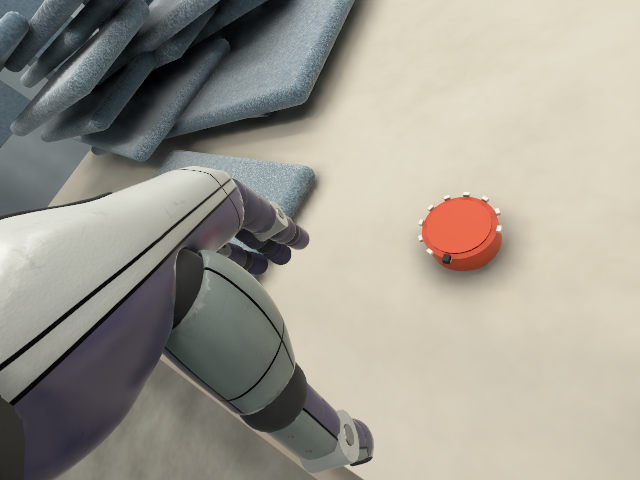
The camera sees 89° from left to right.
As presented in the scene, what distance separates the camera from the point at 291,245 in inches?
7.68

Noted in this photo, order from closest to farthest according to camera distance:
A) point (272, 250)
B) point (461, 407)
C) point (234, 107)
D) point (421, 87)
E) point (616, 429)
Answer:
point (272, 250)
point (616, 429)
point (461, 407)
point (421, 87)
point (234, 107)

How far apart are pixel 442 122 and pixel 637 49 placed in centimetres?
26.2

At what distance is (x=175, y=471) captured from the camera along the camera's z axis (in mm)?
1570

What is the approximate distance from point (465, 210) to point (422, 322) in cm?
15.6

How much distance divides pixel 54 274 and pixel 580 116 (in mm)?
592

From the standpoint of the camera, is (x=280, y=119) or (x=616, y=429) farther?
(x=280, y=119)

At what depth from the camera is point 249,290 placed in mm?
86

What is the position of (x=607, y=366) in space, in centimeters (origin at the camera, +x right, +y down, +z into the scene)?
(27.9, 12.3, 31.6)

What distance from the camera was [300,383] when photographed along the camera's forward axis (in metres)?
0.10

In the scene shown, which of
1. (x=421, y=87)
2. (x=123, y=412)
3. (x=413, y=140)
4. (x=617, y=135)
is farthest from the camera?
(x=421, y=87)

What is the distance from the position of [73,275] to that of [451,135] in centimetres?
59.4

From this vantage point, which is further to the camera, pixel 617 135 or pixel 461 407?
pixel 617 135

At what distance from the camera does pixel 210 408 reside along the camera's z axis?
64.55 inches

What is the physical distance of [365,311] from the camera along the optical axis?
1.580 ft

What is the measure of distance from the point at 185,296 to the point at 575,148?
0.53 metres

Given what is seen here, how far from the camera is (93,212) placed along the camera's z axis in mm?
67

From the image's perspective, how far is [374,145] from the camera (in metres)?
0.65

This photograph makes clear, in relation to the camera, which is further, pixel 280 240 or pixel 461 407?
pixel 461 407

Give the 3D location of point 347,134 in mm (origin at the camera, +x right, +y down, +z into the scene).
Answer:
(60, -229, 708)

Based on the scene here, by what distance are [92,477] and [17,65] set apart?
2.10 meters

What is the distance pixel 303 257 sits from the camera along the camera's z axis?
0.60 m

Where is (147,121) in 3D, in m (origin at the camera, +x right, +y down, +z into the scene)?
(-0.556, -0.382, 1.049)
